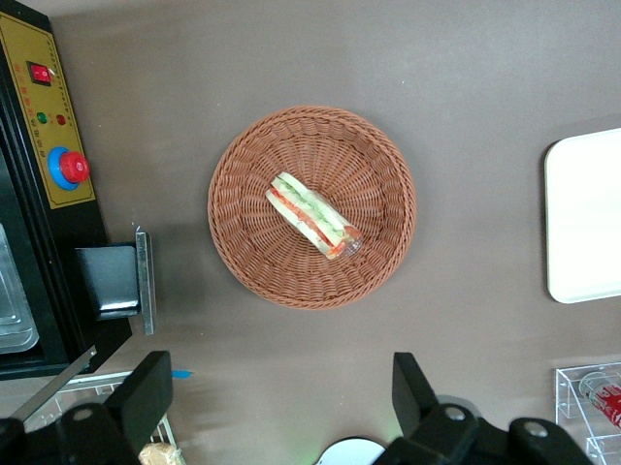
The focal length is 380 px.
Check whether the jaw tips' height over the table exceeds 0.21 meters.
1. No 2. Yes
2
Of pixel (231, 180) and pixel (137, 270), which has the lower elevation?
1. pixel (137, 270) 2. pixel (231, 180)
2
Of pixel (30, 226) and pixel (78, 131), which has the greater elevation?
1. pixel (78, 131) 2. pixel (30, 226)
2
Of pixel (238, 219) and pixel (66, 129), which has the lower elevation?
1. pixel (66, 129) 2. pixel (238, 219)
2
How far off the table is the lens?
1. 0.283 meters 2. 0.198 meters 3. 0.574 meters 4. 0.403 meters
3
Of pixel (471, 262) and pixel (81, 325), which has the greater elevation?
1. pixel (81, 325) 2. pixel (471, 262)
1
